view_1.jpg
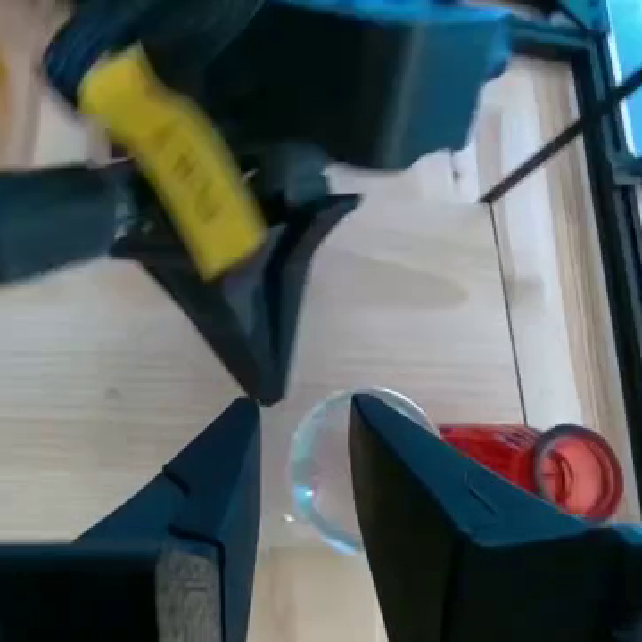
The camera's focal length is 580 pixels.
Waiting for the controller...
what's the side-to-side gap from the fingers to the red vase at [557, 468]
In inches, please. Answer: 4.0 inches right.
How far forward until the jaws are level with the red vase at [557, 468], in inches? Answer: Approximately 3.4 inches.
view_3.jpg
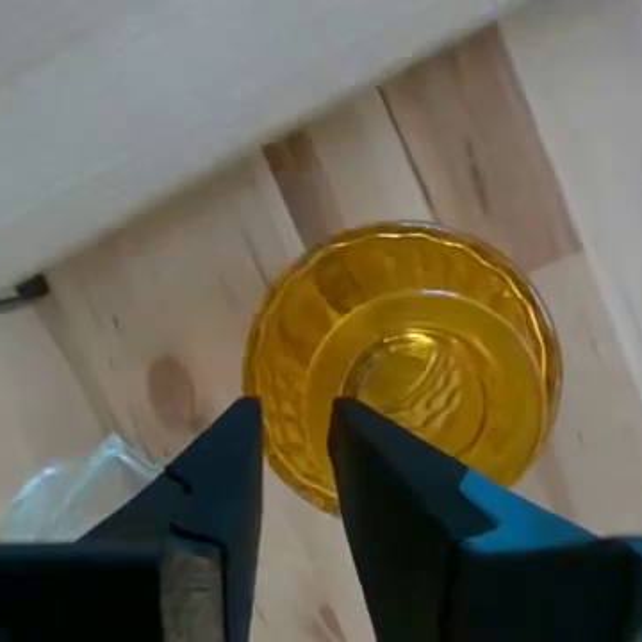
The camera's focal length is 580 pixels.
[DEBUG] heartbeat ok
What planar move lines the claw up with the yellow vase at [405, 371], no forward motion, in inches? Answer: 0.8 inches right / 0.2 inches up.
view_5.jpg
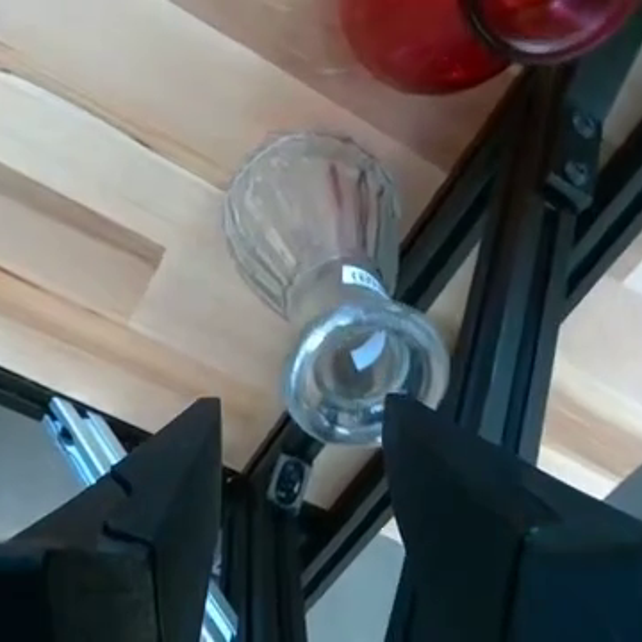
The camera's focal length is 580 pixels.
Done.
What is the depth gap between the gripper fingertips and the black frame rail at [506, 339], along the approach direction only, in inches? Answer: Approximately 2.2 inches.
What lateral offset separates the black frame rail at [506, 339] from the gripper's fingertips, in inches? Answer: 2.4 inches right.
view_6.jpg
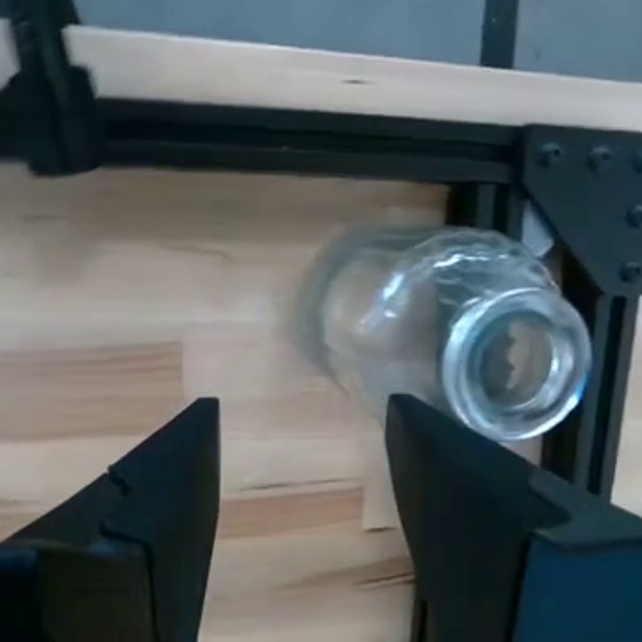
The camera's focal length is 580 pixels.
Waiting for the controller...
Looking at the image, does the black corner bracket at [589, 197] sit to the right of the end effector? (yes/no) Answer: Yes.
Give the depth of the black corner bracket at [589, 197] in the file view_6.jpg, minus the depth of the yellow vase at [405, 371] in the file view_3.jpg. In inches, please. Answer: 3.7 inches.
